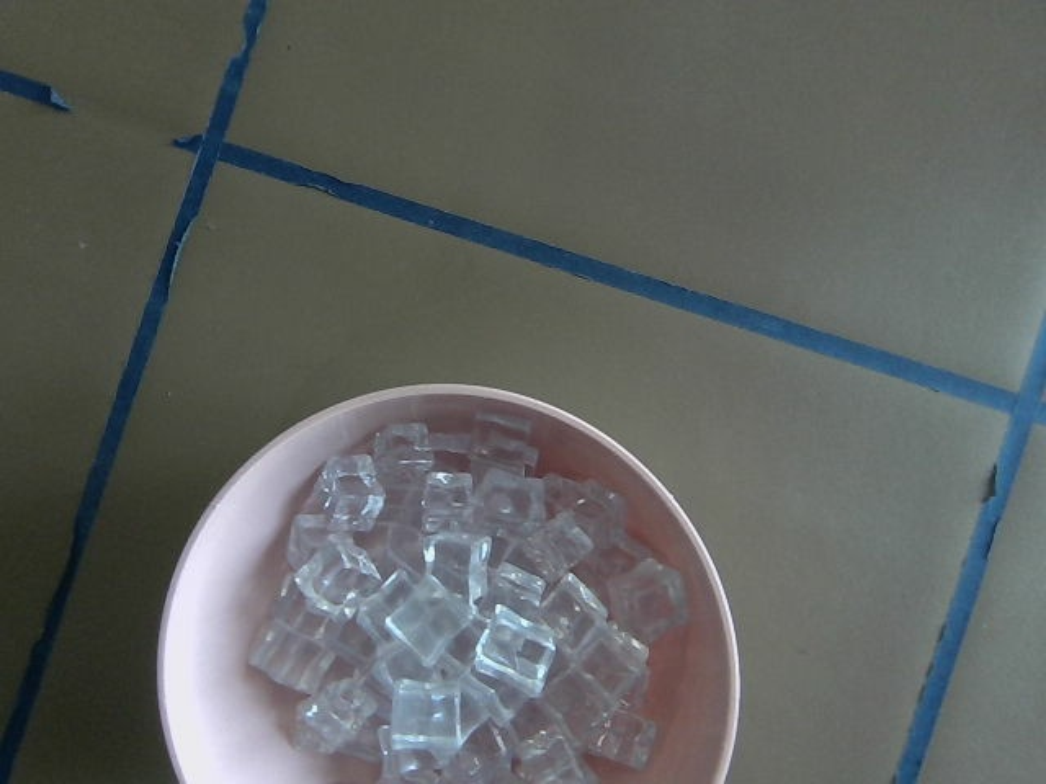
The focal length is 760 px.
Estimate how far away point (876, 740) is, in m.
0.352
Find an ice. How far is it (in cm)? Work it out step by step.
Position in the image: (648, 595)
Edge pixels: (615, 618), (682, 583)
Apparent span = √((682 − 615)² + (618 − 583)²) = 76 px
Real span ≈ 3.1 cm
Distance from the camera = focal length × real span / apparent span = 760 × 3.1 / 76 = 31.0 cm
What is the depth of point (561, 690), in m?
0.302
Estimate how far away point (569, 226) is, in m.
0.362
